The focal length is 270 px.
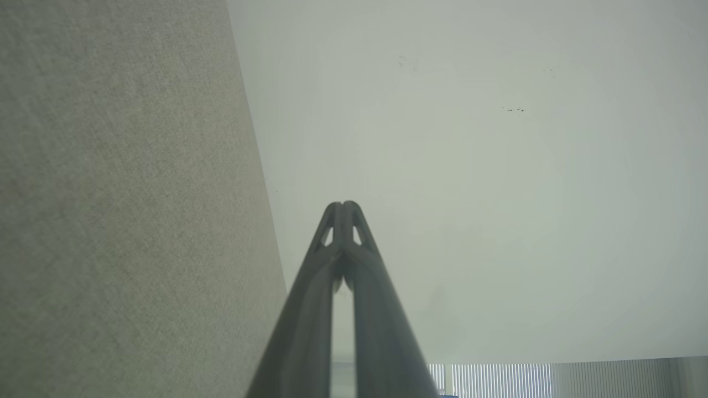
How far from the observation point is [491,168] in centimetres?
64.1

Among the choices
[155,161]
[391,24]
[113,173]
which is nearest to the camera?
[113,173]

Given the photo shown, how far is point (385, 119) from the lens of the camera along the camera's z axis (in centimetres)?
59.2

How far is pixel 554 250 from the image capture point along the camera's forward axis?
28.46 inches

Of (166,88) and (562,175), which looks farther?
(562,175)

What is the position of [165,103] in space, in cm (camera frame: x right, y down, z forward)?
(-14.0, -6.4, 20.1)

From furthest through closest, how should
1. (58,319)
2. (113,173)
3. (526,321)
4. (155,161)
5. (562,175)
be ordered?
(526,321), (562,175), (155,161), (113,173), (58,319)

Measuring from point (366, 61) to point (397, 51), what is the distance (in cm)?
6.1

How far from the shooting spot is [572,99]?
1.798 ft

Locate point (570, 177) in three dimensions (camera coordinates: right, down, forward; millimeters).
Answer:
(511, -27, 622)

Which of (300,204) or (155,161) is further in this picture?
(300,204)

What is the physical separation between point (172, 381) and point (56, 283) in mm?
136

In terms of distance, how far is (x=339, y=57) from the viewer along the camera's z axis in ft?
1.710

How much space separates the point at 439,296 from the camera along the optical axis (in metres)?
0.809

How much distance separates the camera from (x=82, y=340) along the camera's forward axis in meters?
0.136

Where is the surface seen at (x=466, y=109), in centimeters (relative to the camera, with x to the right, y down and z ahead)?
(24.3, -17.1, 57.9)

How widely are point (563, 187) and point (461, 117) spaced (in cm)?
31.2

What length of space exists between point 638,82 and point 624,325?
2.692 feet

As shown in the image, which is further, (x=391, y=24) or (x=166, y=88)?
(x=391, y=24)

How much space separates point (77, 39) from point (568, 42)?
0.692 m

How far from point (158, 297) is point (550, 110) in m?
0.714

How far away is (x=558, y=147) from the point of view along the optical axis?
23.33 inches

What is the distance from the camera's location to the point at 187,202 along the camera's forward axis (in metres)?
0.226
